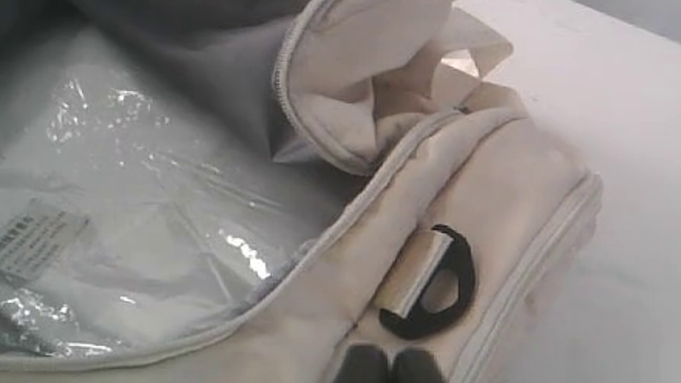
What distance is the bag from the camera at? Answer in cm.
41.6
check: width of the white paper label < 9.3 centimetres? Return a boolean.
True
